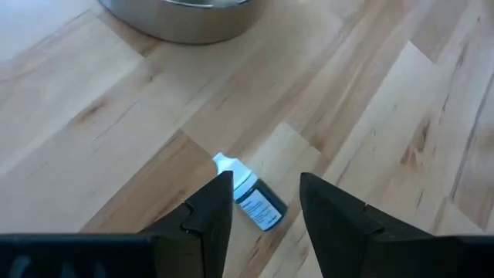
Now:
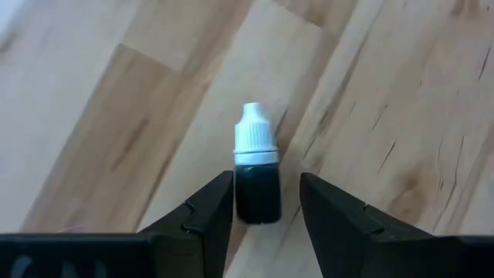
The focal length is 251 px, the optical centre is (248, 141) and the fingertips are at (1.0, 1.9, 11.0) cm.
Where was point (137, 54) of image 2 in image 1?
[189, 140]
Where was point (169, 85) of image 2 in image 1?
[207, 168]
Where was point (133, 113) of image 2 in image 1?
[174, 183]
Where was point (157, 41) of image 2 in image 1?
[207, 134]
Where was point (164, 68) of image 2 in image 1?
[207, 155]
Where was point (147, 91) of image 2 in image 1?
[190, 169]
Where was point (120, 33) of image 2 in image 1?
[181, 122]
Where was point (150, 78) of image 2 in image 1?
[195, 160]
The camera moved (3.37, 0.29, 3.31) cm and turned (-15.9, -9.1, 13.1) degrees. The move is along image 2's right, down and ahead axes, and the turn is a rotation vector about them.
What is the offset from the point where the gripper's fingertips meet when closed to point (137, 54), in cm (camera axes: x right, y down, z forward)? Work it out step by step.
Same point in image 1: (189, 140)
Lens distortion: small
Without the rotation = (189, 140) rotated by (15.9, 9.1, -13.1) degrees = (222, 79)
Shift in x = 222 - 137 = 85 px
Pixels from centre = 222 - 248 = -26 px
Depth = (focal length * move right - pixels from centre * move ahead) / shift = (251 * 3.37 - (-26) * 3.31) / 85 = (845.87 - (-86.06)) / 85 = 931.93 / 85 = 11.0 cm
Right of the camera = (x - centre x) * depth / focal length = (137 - 248) * 11.0 / 251 = -4.9 cm
Down from the camera = (y - centre y) * depth / focal length = (54 - 141) * 11.0 / 251 = -3.8 cm
Offset = (right, down, depth) - fingertips = (-4.9, -3.8, 11.0) - (1.0, 1.9, 11.0) = (-5.9, -5.7, 0.0) cm
Would the fingertips close on that exact spot? no
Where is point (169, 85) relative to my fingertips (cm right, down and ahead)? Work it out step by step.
Same point in image 1: (207, 168)
Lens distortion: small
Without the rotation = (207, 168) rotated by (15.9, 9.1, -13.1) degrees = (246, 102)
Shift in x = 246 - 169 = 77 px
Pixels from centre = 246 - 248 = -2 px
Depth = (focal length * move right - pixels from centre * move ahead) / shift = (251 * 3.37 - (-2) * 3.31) / 77 = (845.87 - (-6.62)) / 77 = 852.49 / 77 = 11.1 cm
Right of the camera = (x - centre x) * depth / focal length = (169 - 248) * 11.1 / 251 = -3.5 cm
Down from the camera = (y - centre y) * depth / focal length = (85 - 141) * 11.1 / 251 = -2.5 cm
Offset = (right, down, depth) - fingertips = (-3.5, -2.5, 11.1) - (1.0, 1.9, 11.0) = (-4.5, -4.4, 0.1) cm
Would the fingertips close on that exact spot? no
